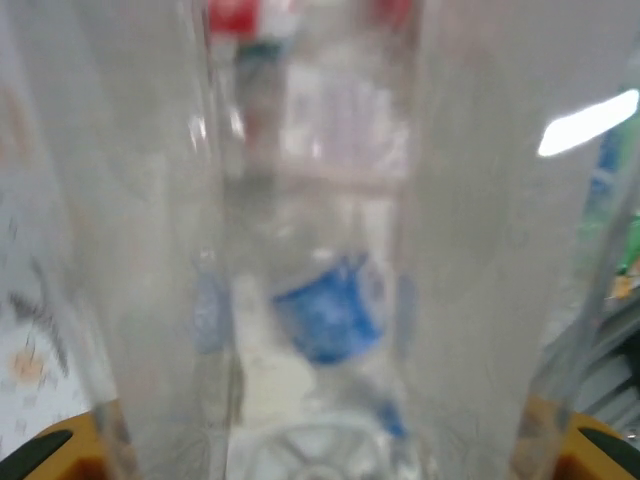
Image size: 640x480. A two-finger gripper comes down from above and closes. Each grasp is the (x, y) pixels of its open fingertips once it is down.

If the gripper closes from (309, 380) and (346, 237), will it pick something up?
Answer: Yes

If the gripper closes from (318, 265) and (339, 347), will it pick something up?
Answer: No

